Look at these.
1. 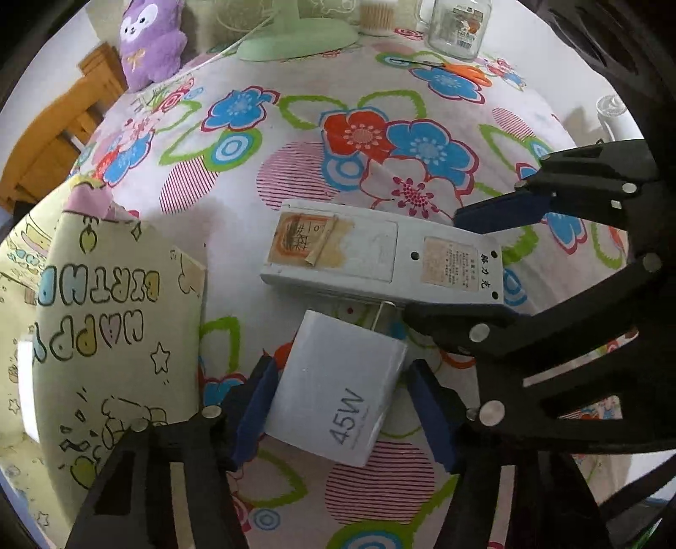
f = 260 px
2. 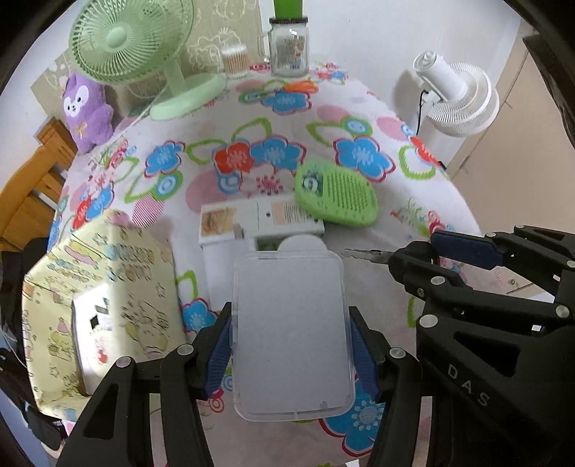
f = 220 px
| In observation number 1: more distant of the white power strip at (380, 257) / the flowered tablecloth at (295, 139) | flowered tablecloth |
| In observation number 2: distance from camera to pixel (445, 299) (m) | 0.071 |
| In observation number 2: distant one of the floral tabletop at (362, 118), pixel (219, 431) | floral tabletop at (362, 118) |
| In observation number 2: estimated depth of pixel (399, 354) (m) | 0.070 |
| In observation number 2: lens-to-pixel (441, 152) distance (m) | 0.975 |
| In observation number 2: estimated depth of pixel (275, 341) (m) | 0.094 |
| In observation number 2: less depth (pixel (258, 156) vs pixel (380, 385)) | pixel (380, 385) |
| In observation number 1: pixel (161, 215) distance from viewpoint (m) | 0.151 |
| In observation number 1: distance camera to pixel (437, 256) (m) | 0.117 |
